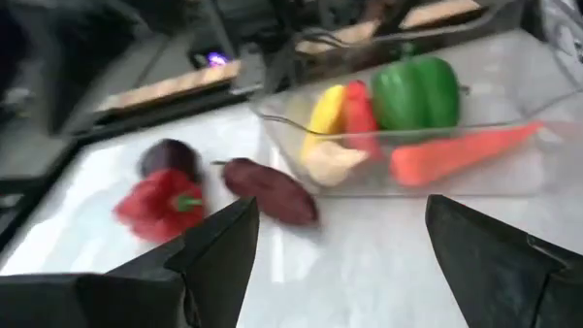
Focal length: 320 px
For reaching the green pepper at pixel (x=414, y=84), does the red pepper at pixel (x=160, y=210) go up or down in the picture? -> Up
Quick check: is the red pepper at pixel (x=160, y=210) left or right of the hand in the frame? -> Left
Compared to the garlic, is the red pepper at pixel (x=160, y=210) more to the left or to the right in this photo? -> Left
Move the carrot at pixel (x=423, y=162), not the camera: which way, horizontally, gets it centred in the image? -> Left
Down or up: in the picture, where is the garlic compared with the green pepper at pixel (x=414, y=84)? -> Down
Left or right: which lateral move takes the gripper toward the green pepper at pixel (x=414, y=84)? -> Right
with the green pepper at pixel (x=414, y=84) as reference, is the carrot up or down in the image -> Down
